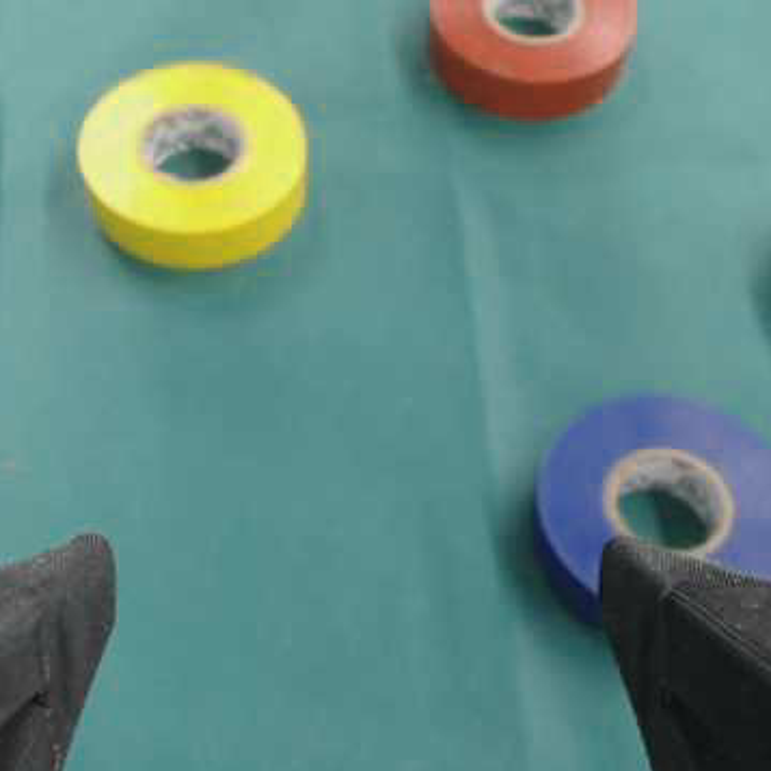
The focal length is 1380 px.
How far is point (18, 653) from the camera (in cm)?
13.0
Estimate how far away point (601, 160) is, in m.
0.484
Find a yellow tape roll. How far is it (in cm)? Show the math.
Pixel: (176, 221)
Opposite edges: (80, 166), (305, 166)
Span in pixels = 305 − 80 = 225 px
True span ≈ 7.3 cm
Distance = focal length × true span ÷ span in pixels = 1380 × 7.3 ÷ 225 = 44.8 cm
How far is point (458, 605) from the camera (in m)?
0.397
